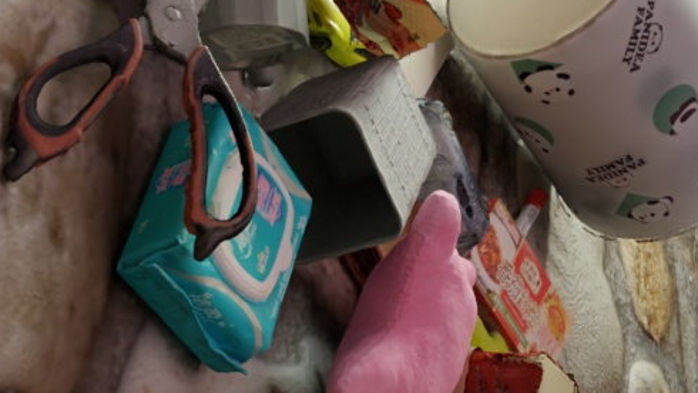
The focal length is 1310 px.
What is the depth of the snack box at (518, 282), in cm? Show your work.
Endpoints: (489, 217), (563, 359)
True size ≈ 13.0 cm
Size in pixels = √((563 − 489)² + (359 − 217)²) = 160 px
Distance from the camera = focal length × true size ÷ size in pixels = 1310 × 13.0 ÷ 160 = 106.4 cm
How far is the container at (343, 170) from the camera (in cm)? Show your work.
Endpoints: (331, 72), (378, 245)
True size ≈ 11.3 cm
Size in pixels = √((378 − 331)² + (245 − 72)²) = 179 px
Distance from the camera = focal length × true size ÷ size in pixels = 1310 × 11.3 ÷ 179 = 82.7 cm
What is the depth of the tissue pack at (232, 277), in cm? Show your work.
Endpoints: (260, 126), (177, 339)
True size ≈ 12.5 cm
Size in pixels = √((260 − 177)² + (339 − 126)²) = 229 px
Distance from the camera = focal length × true size ÷ size in pixels = 1310 × 12.5 ÷ 229 = 71.5 cm
